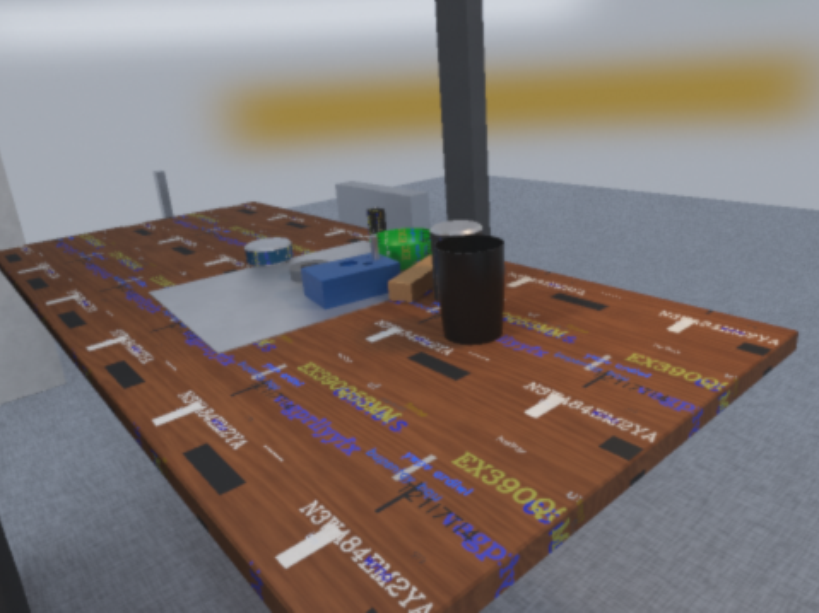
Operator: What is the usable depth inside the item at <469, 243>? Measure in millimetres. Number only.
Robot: 115
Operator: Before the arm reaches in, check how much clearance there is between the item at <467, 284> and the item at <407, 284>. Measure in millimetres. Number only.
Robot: 101
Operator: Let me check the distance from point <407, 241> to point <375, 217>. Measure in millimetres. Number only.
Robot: 130
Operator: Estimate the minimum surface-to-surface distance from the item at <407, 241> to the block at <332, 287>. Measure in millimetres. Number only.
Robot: 19
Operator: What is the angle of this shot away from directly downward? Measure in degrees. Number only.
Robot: 69
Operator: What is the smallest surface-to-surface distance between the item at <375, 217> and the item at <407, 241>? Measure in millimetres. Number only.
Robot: 111
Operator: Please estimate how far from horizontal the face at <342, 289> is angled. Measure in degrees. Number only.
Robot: 90
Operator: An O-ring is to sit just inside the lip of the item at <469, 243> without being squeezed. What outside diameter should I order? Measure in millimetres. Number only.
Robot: 83
